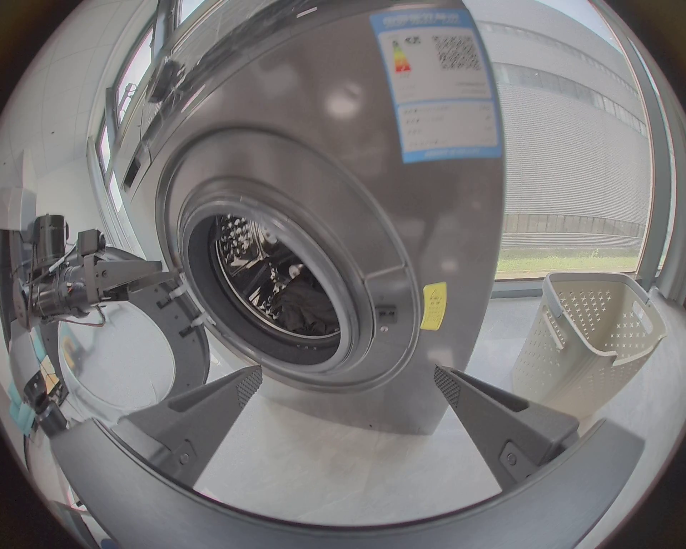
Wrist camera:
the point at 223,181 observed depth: 157 mm.
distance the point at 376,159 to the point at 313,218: 70 mm.
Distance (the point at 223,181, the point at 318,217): 112 mm.
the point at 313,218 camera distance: 154 mm.
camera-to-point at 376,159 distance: 110 mm.
